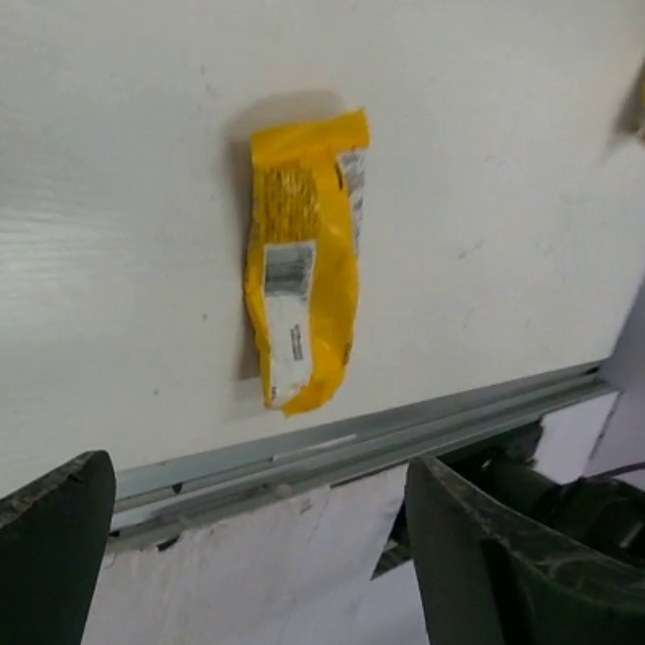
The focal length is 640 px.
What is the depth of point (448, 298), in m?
0.391
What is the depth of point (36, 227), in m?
0.204
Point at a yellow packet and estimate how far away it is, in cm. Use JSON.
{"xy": [307, 210], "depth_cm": 24.9}
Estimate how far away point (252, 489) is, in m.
0.351
